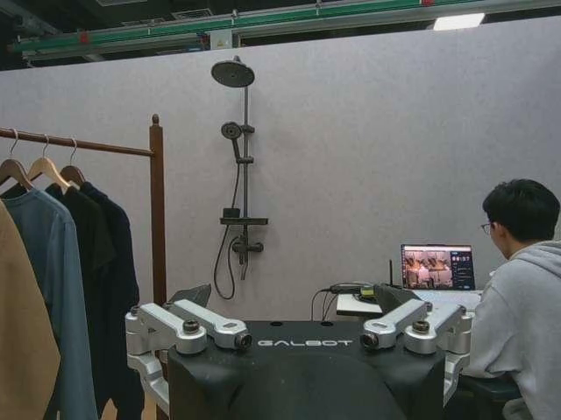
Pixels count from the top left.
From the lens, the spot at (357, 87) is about 200.1 centimetres away.
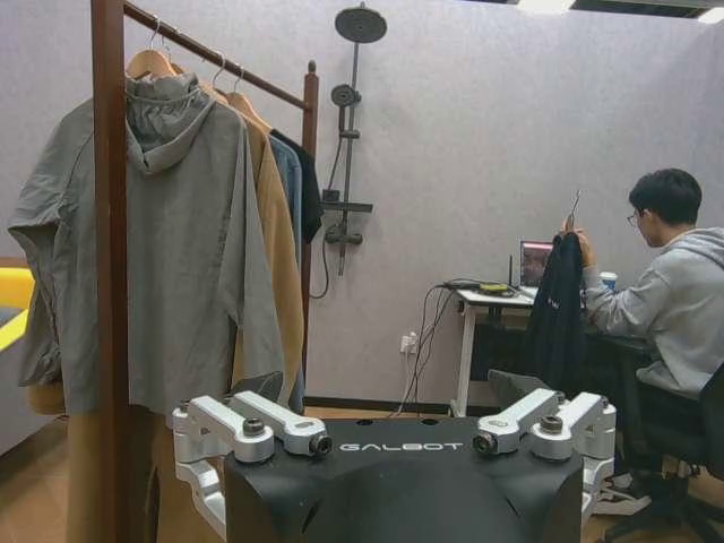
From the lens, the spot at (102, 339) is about 86.4 centimetres away.
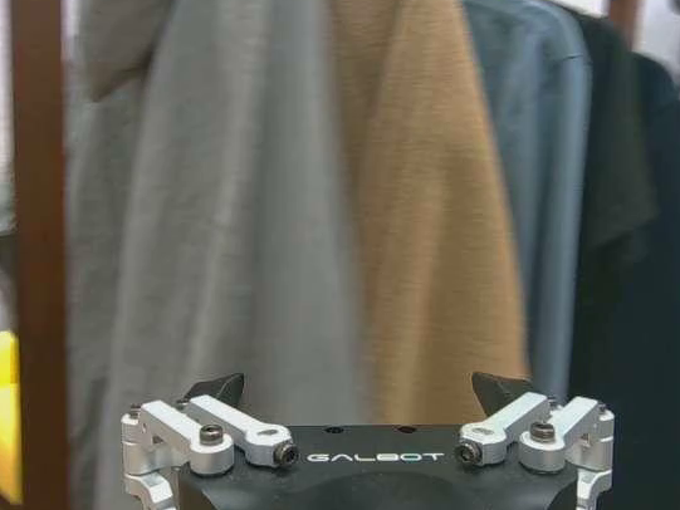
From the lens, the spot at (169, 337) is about 29.7 centimetres away.
